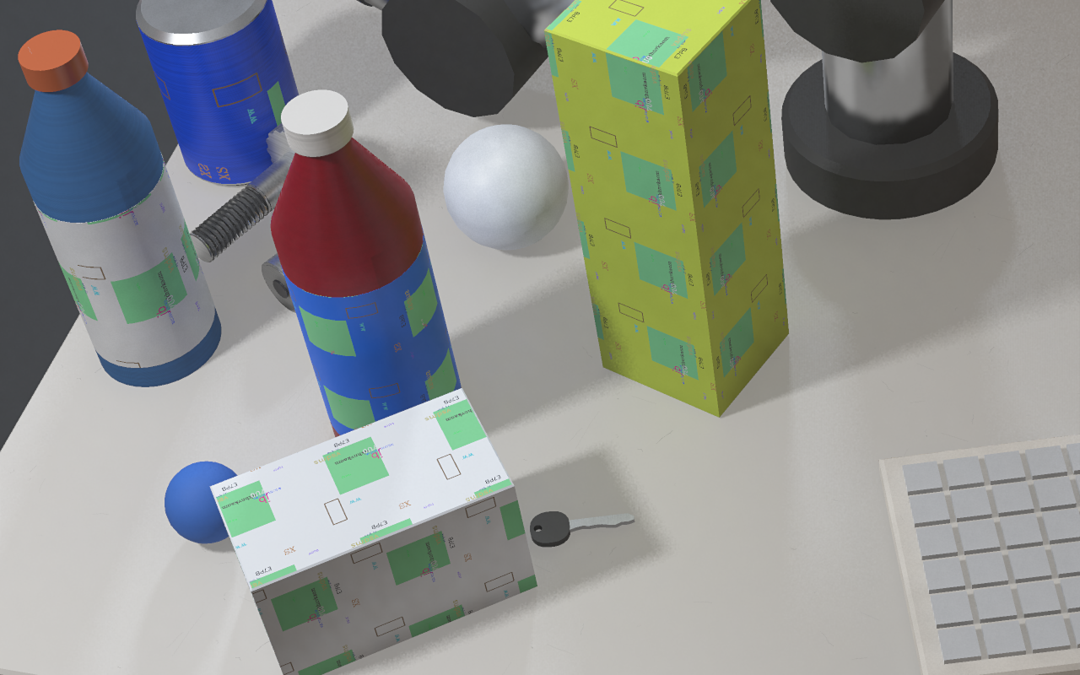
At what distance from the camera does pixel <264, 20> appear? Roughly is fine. roughly 1189 mm
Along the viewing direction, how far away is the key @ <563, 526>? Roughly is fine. roughly 1038 mm
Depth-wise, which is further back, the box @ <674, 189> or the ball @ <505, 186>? the ball
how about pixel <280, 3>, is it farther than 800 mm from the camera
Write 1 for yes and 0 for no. 1
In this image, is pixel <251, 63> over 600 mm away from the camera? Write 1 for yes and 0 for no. 1
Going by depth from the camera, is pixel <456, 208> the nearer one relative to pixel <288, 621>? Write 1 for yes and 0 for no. 0
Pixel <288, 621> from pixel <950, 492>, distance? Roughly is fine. roughly 306 mm
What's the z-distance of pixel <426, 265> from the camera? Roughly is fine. roughly 1022 mm
